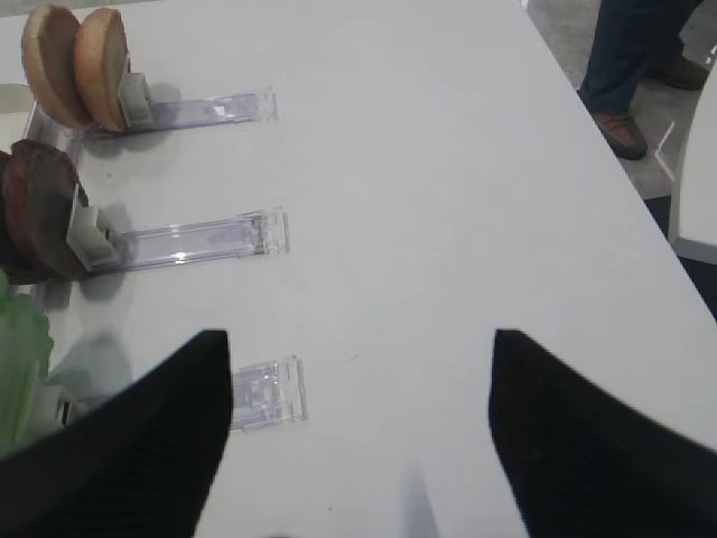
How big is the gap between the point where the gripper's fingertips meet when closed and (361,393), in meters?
0.221

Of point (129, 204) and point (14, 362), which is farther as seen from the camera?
point (129, 204)

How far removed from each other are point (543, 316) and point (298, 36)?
1.209ft

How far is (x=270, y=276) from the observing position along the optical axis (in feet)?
1.266

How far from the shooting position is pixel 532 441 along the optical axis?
0.097 meters

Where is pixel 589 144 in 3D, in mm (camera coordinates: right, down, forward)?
(188, -89, 454)

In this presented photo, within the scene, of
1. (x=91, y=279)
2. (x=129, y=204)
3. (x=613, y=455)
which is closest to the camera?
(x=613, y=455)

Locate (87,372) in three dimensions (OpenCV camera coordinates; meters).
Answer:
(-0.171, 0.075, 0.345)

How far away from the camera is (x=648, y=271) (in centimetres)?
38.2

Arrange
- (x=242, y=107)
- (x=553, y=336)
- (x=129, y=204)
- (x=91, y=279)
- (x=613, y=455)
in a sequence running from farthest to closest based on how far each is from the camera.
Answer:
(x=242, y=107) → (x=129, y=204) → (x=91, y=279) → (x=553, y=336) → (x=613, y=455)

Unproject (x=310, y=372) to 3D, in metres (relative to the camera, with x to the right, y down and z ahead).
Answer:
(-0.032, 0.076, 0.343)

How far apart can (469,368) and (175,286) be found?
208 millimetres

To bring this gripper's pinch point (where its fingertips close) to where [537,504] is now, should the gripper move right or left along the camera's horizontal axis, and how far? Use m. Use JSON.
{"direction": "right", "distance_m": 0.031}

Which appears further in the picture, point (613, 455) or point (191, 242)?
point (191, 242)

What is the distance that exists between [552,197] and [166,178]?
305 mm

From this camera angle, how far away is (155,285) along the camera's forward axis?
1.258 ft

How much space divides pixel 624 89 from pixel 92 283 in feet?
5.165

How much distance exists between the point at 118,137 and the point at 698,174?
511 mm

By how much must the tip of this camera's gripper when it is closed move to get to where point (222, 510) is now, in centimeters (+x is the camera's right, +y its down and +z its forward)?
(-7.4, 11.4, 17.4)

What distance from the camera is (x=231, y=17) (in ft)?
1.879

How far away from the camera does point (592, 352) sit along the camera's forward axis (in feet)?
1.142

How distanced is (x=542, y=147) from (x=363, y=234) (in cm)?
17.2

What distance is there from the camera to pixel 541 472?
0.094 meters

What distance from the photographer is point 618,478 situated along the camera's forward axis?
0.067 metres

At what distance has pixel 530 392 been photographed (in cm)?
9.7

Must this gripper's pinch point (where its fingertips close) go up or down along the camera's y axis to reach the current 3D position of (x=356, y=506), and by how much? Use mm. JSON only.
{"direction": "down", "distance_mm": 112}
